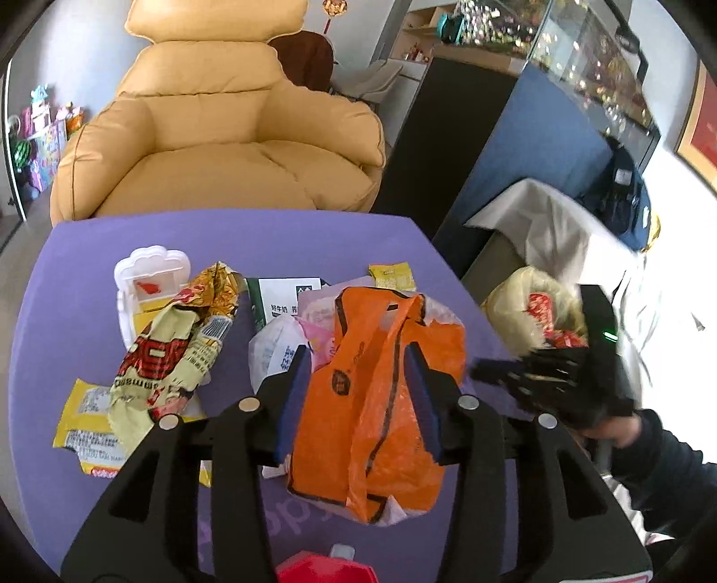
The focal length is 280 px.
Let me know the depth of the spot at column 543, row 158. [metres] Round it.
0.55 metres.
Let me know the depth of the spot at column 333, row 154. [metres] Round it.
0.58 metres.
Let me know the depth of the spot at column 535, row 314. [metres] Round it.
0.39 metres.
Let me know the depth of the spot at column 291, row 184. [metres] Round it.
0.50 metres.
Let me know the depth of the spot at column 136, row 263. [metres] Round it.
0.14 metres.
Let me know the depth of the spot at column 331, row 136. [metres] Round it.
0.57 metres.
